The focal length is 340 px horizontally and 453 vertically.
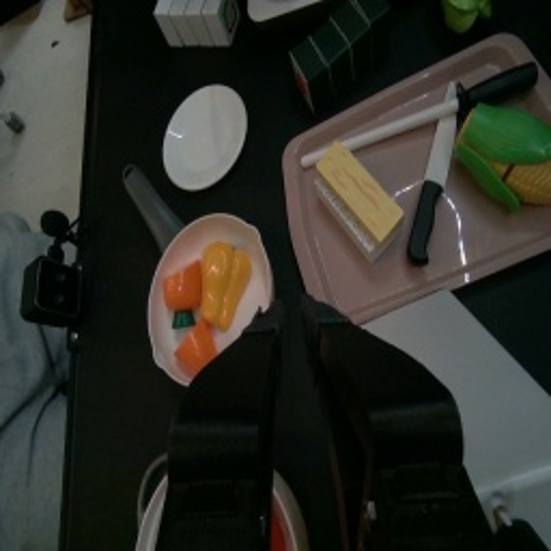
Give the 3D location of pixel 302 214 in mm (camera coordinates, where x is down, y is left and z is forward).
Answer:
(-45, -26, 324)

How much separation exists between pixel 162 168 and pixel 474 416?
36.9 centimetres

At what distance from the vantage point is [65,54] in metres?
1.631

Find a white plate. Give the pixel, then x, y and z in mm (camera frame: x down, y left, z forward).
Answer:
[212, 136], at (-121, 73, 391)

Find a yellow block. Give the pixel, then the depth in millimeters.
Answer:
[362,201], 280 millimeters

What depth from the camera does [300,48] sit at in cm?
33.4

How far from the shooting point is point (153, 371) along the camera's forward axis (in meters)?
0.342

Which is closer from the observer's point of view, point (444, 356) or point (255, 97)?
point (444, 356)

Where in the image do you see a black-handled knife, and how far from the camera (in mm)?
(433, 192), 278 mm

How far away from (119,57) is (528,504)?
0.589m

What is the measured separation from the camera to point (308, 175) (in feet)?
1.100

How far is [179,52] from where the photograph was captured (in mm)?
458

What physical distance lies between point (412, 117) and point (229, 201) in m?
0.190

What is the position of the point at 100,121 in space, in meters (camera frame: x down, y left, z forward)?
(-0.165, 0.248, 0.475)

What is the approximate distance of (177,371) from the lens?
313 millimetres

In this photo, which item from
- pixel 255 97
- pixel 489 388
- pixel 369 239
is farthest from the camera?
pixel 255 97

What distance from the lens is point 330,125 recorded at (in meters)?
0.335

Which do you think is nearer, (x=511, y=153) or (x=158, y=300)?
(x=511, y=153)

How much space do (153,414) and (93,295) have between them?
0.144 meters

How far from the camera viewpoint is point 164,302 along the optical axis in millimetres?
339
